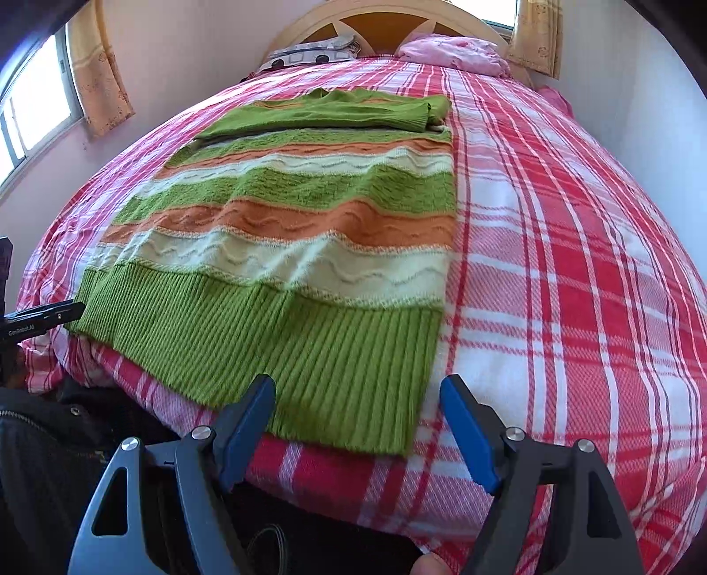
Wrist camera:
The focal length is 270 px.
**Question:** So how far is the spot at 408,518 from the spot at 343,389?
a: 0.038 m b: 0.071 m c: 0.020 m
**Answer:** b

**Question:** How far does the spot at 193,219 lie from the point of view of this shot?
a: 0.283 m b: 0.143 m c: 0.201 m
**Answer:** c

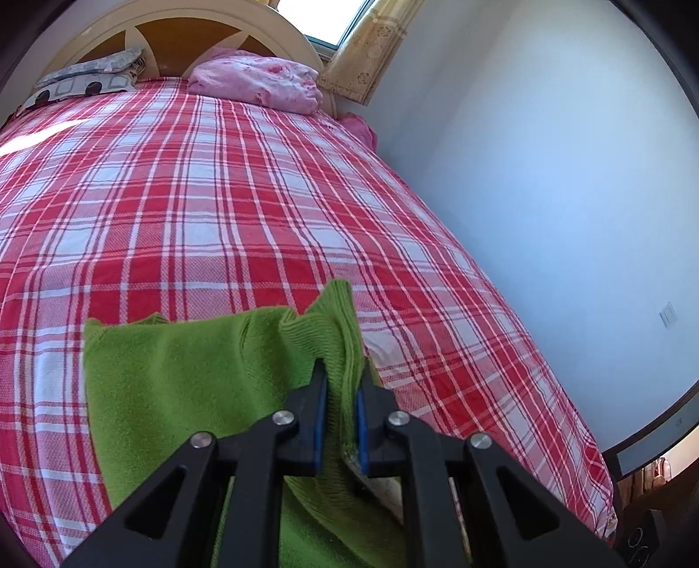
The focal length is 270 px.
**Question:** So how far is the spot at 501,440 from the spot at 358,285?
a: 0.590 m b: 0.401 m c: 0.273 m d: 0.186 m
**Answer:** c

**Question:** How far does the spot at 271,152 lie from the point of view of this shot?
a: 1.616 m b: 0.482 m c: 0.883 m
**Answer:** b

